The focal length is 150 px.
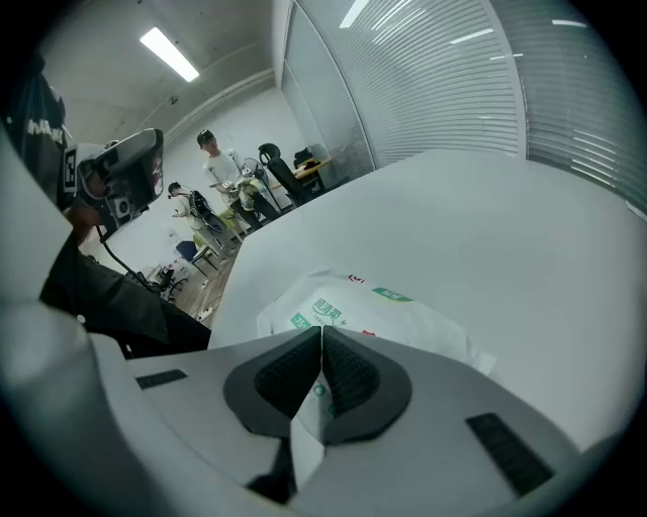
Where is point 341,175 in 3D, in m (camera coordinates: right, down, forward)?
(0.259, -1.145, 2.056)

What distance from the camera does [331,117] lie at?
1.325 meters

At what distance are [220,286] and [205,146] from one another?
169.8cm

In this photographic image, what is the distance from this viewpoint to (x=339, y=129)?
1.349 meters

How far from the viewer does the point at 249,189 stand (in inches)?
45.66

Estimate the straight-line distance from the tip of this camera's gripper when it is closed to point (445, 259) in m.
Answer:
0.185

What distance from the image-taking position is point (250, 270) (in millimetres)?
357

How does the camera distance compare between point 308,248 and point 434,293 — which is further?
point 308,248

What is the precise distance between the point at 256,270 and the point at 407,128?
104.8 centimetres

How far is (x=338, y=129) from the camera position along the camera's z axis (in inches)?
53.82

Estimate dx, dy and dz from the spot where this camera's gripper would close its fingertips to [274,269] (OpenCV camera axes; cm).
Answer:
(-9.6, -2.2, 21.0)

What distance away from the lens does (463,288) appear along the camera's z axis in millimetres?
133

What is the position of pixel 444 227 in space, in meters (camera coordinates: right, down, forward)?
(0.196, -0.044, 0.209)

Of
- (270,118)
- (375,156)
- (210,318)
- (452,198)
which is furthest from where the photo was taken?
(270,118)

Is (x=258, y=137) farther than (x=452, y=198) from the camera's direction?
Yes

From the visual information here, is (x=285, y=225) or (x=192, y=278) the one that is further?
(x=192, y=278)

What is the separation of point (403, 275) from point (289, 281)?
0.604 feet

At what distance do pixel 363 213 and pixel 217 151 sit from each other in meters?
1.708

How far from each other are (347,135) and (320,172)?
124.6 cm

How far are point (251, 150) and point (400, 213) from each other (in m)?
3.500

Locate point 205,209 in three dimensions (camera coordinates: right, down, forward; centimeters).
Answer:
(-186.3, -71.7, 203.8)

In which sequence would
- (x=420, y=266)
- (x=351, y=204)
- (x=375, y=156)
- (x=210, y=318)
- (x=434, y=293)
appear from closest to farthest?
1. (x=434, y=293)
2. (x=420, y=266)
3. (x=351, y=204)
4. (x=375, y=156)
5. (x=210, y=318)

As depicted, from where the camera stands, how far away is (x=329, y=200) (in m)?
0.506

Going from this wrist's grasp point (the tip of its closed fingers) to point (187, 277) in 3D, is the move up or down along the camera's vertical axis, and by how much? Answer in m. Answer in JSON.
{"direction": "down", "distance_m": 0.475}

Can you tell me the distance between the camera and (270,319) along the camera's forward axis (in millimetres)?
161

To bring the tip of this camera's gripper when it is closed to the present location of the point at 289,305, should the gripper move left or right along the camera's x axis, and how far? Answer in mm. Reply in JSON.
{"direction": "left", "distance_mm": 30}

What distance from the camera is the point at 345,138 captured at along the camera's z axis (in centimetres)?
136.1
